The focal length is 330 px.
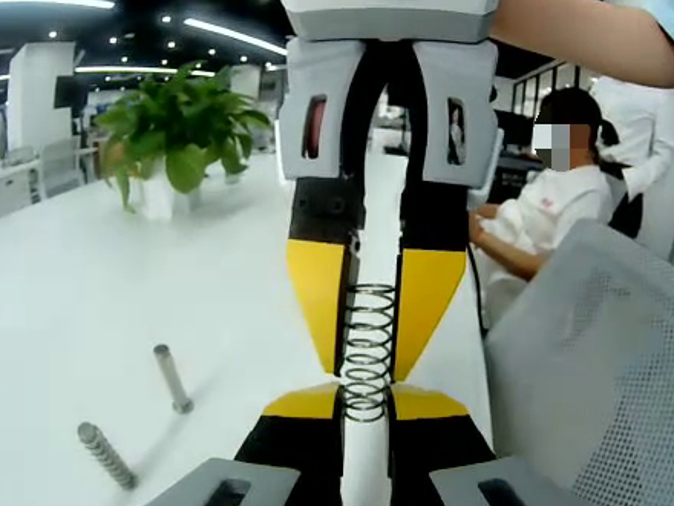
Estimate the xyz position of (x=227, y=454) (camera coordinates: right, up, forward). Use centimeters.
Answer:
(-7.5, -13.5, 17.9)

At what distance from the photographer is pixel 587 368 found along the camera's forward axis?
0.547ft

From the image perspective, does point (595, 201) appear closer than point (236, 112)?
No

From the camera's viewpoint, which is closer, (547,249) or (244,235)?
(244,235)

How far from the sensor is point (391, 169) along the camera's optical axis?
1.209 m

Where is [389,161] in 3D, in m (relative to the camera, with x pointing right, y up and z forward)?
(0.234, 0.407, 1.396)

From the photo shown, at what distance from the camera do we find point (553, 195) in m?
0.751

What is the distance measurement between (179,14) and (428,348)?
558.3cm

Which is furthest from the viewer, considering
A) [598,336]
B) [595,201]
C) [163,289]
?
[595,201]

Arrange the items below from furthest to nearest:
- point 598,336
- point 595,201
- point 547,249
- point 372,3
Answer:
point 547,249 → point 595,201 → point 598,336 → point 372,3

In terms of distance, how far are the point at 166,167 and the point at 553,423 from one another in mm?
621

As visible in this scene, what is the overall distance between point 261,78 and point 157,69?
210.6cm

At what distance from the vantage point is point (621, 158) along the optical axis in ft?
2.559

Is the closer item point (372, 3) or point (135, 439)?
point (372, 3)

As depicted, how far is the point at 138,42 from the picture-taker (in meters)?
3.905

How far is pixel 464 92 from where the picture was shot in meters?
0.102

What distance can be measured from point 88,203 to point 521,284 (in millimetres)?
1180

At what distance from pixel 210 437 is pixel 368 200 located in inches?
25.92

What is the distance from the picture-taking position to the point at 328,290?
112 mm

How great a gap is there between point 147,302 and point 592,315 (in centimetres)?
43.8

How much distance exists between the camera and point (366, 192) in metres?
0.848

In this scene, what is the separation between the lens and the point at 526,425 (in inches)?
7.37

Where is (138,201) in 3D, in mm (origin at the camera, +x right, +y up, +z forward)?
(-423, 105, 591)
